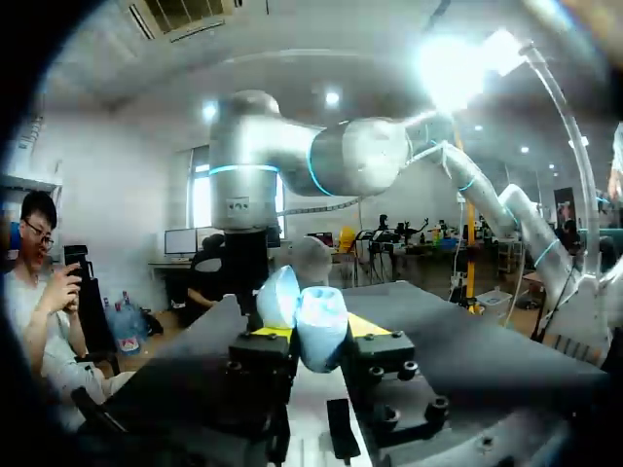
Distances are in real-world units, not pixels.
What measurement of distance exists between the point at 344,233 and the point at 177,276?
89.31 inches

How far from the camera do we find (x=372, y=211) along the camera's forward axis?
2845 mm

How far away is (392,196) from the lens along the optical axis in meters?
2.850

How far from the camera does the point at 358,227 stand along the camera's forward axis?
111.72 inches

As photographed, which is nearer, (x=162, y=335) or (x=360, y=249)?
(x=162, y=335)

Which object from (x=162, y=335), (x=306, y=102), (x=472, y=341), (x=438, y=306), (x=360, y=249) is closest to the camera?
(x=472, y=341)

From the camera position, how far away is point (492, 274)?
1.535 metres

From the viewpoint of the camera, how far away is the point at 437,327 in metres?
0.340

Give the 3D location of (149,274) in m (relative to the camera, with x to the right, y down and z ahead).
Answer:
(-2.215, 0.478, 1.932)

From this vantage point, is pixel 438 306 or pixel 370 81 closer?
pixel 438 306

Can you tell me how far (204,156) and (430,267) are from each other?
3364mm

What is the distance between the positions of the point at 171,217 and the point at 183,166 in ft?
2.733

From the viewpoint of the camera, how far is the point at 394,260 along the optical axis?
6.166 ft

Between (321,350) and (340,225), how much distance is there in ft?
9.091

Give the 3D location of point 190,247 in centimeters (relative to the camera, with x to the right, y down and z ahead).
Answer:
(-169.0, 12.5, 227.4)

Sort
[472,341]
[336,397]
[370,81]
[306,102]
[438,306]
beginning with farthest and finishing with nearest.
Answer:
[306,102]
[370,81]
[438,306]
[472,341]
[336,397]

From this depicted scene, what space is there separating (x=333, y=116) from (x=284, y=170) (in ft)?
8.836

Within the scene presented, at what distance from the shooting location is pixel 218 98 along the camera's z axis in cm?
172.8

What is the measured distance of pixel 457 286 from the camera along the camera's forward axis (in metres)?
1.470

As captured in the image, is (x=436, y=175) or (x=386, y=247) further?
(x=436, y=175)

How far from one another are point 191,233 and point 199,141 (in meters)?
1.407

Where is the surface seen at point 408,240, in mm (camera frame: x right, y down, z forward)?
(861, 28, 1886)

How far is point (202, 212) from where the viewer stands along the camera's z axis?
2.777 m
